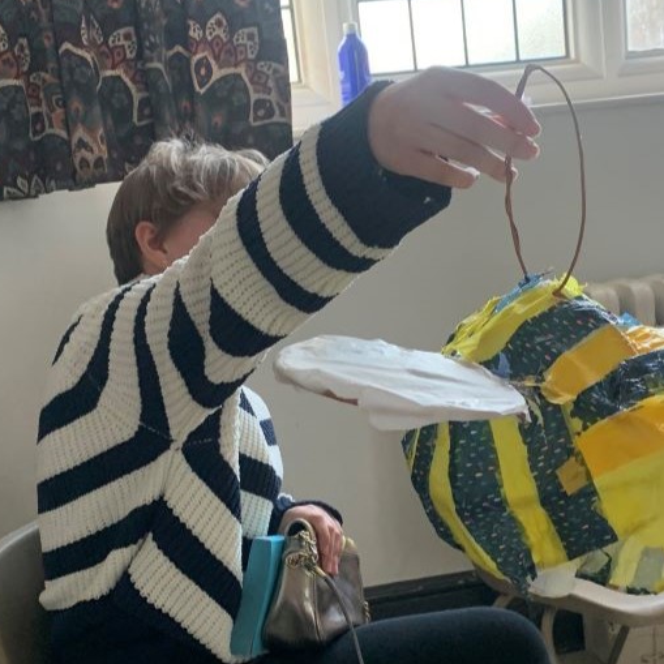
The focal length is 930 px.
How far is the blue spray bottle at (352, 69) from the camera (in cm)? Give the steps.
Edge pixels: (348, 22), (354, 99)
True size ≈ 15.3 cm
Apparent size = sqrt((354 - 348)^2 + (99 - 22)^2) = 77 px
Depth = focal length * true size / apparent size = 930 * 15.3 / 77 = 184.8 cm
